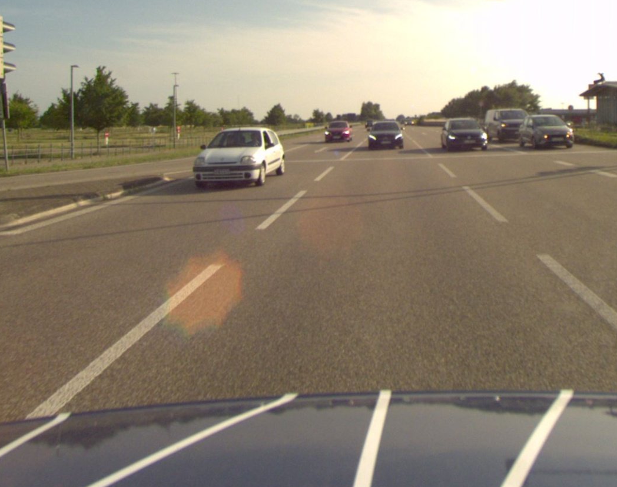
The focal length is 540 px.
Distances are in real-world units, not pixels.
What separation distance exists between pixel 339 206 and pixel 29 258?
4.97 meters

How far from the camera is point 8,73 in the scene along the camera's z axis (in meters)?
10.1

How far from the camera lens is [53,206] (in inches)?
447

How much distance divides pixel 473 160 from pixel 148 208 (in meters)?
12.0

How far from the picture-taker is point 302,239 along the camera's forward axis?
7855 millimetres

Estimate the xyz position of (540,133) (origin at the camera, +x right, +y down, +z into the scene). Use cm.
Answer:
(1005, -455, 2144)

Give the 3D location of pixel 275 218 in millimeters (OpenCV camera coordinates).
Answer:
(-490, -469, 9528)

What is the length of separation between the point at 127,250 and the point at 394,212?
4.37 meters

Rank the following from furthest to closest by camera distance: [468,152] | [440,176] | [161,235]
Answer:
1. [468,152]
2. [440,176]
3. [161,235]

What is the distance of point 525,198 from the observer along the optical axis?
10099mm

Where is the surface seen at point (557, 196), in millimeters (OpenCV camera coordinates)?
(4996, -885, 10128)

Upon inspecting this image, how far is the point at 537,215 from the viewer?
848 cm

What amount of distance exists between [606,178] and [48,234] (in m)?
11.6

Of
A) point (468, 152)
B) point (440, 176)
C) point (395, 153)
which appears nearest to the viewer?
point (440, 176)

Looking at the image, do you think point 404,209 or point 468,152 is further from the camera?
point 468,152

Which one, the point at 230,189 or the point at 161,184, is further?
the point at 161,184

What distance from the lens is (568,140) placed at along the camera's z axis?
21062mm

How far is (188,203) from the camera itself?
461 inches

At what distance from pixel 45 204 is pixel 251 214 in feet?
14.4

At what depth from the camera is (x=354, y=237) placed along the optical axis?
25.7 ft

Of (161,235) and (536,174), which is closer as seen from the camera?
(161,235)

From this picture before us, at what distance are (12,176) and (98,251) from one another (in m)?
13.9

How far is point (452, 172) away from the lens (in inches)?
597
